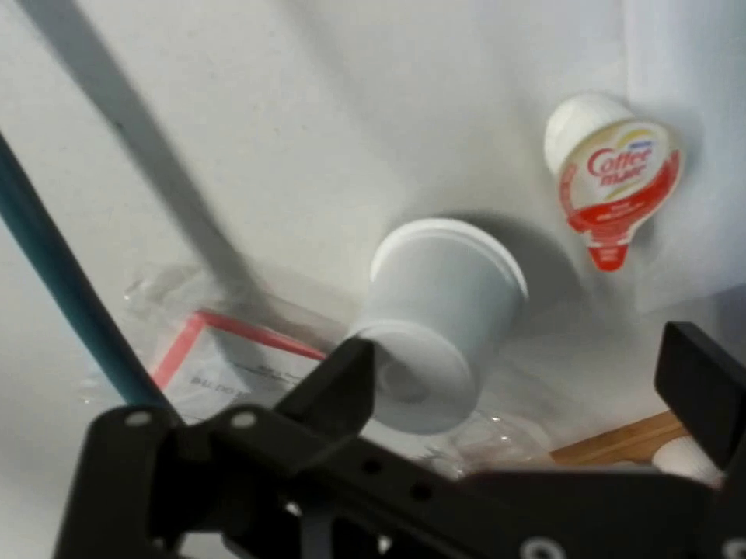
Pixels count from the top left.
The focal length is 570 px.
(1) Listing them right to left as the camera sees them, which should I name first, the creamer near column 614, row 179 or the white cup near column 443, row 288?
Solution: the creamer
(2) Would pushing the creamer near column 614, row 179 to the right, as seen from the camera, move it toward the white cup near column 443, row 288?
Solution: no
(3) If rows were numbered upward starting from the bottom edge, which of the creamer near column 614, row 179 or the white cup near column 443, row 288 would be in a lower-numbered row?
Solution: the white cup
